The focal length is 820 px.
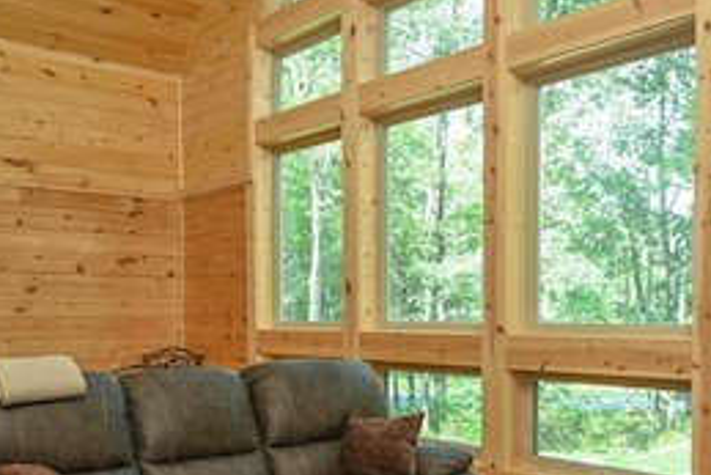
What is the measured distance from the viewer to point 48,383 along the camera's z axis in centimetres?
320

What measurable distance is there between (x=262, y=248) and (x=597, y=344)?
127 inches

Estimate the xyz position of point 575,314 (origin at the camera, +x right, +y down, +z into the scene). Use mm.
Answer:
(1147, 403, 4134)

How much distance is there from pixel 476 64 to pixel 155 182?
359 centimetres

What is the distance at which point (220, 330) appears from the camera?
6844mm

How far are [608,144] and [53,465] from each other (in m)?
2.90

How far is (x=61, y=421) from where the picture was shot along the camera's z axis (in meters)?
3.18

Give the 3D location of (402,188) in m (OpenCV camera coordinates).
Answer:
(0.32, -0.29, 5.33)

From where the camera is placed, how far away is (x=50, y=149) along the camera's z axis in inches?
268

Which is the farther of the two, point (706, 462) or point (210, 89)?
point (210, 89)

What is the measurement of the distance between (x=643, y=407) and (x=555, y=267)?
893 millimetres

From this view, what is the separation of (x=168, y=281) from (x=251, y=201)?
1.30 metres

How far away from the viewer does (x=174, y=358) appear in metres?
6.85

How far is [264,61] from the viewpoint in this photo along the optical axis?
660 cm

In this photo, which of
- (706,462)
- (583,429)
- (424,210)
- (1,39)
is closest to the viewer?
(706,462)

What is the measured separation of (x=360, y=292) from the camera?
5363 mm

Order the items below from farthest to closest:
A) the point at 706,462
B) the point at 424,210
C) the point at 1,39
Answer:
1. the point at 1,39
2. the point at 424,210
3. the point at 706,462

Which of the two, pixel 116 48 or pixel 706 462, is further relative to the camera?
pixel 116 48

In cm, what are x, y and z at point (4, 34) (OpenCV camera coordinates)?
(-252, -142, 663)

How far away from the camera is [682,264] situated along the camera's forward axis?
144 inches

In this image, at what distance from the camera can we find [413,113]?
5243mm

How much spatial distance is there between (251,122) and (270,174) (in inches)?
16.0
